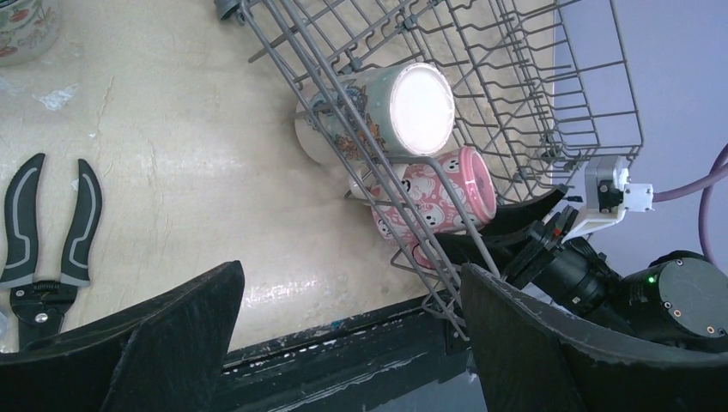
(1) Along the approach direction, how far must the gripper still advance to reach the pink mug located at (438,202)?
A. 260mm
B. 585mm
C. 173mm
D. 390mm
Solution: C
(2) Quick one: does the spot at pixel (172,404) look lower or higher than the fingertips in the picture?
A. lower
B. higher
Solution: A
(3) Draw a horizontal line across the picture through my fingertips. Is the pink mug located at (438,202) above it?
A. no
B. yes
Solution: B
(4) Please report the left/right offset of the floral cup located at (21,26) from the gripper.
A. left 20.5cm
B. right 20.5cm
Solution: A
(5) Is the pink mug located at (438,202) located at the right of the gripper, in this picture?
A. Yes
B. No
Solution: A
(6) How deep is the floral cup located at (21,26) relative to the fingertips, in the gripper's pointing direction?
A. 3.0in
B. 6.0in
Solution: B
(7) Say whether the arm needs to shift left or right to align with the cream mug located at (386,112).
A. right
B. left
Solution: A
